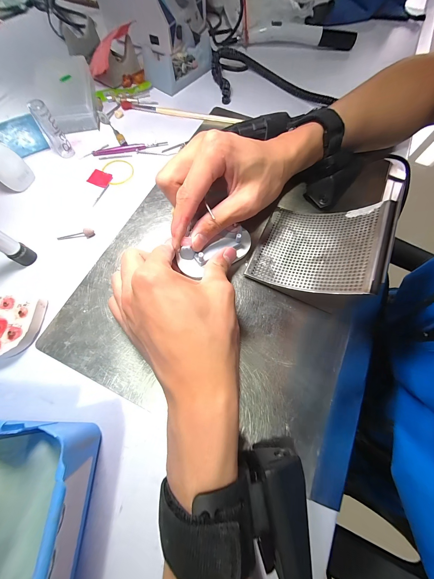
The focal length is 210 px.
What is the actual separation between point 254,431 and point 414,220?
2.212ft

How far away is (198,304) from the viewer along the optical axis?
0.15 metres

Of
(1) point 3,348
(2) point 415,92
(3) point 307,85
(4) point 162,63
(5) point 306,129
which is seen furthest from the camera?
(3) point 307,85

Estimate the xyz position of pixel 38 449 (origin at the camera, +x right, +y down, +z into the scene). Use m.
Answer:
(-0.124, 0.111, 0.149)

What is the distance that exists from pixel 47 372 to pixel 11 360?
3.6 cm

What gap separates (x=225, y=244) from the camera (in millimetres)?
217

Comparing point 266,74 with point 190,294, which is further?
point 266,74

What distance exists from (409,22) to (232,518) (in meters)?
0.83

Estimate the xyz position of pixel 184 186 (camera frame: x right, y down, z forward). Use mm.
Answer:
(-28, -87, 181)

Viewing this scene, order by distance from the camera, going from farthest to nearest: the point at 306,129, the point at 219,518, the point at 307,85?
the point at 307,85 → the point at 306,129 → the point at 219,518

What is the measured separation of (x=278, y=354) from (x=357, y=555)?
0.33 meters

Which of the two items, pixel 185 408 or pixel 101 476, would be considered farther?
pixel 101 476

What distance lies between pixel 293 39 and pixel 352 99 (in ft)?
0.97

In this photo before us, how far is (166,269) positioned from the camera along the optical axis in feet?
0.49

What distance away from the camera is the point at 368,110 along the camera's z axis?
8.83 inches

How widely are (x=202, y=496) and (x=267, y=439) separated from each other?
82 millimetres

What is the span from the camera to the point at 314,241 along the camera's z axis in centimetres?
21.9

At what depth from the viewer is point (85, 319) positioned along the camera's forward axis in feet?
0.68

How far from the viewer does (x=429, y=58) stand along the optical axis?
0.23 meters

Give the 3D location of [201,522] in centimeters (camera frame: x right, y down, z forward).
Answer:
(-0.8, 11.1, 10.2)

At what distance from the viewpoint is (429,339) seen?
192mm

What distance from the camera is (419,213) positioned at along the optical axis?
539mm

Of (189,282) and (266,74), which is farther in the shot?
(266,74)
